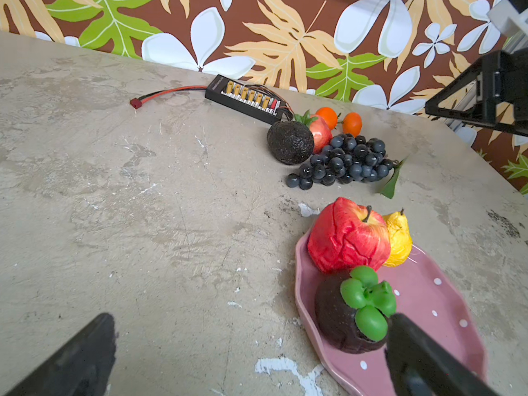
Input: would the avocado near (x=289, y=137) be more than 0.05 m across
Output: Yes.
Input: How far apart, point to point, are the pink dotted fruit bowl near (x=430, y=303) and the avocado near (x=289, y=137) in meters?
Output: Roughly 0.241 m.
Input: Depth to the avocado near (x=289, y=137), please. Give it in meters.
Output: Roughly 0.376 m.
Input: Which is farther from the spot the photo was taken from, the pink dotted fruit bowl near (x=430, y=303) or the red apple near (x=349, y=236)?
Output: The pink dotted fruit bowl.
